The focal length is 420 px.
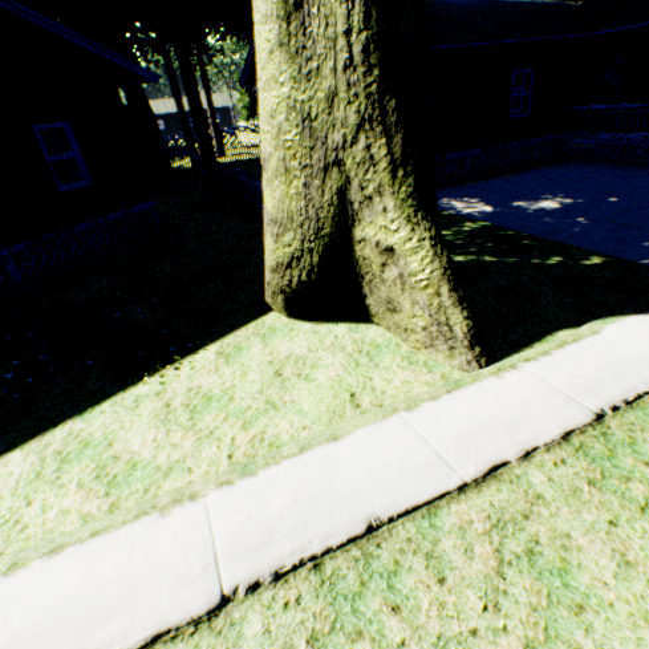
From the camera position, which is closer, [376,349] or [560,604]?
[560,604]

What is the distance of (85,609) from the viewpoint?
10.9 feet

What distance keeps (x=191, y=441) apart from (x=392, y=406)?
239 centimetres

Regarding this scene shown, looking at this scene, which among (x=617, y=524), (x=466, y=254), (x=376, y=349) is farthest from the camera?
(x=466, y=254)

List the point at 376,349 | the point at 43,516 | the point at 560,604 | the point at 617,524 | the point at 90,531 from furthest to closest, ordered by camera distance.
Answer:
the point at 376,349 > the point at 43,516 > the point at 90,531 > the point at 617,524 > the point at 560,604

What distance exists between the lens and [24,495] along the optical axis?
4.66 m

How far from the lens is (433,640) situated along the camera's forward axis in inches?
107

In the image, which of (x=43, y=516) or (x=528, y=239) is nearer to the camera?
(x=43, y=516)

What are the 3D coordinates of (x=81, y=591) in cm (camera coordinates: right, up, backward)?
(-194, -215, -346)

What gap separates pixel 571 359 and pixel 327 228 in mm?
3898

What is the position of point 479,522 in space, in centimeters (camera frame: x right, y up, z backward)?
(131, -166, -342)

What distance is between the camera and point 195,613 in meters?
3.14

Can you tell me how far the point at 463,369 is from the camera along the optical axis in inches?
217

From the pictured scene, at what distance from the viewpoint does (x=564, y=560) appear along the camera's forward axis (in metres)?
3.03

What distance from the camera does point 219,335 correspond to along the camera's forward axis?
7.45m

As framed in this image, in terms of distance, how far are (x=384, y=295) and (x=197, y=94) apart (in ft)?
46.3

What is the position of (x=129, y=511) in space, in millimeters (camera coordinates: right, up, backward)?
(-1847, -1794, -4107)

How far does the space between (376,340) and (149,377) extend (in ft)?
11.4

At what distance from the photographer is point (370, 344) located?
6.47 meters

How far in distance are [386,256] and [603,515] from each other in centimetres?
407

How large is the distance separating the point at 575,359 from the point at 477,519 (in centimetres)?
290

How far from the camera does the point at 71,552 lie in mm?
3804

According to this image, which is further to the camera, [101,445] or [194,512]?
[101,445]
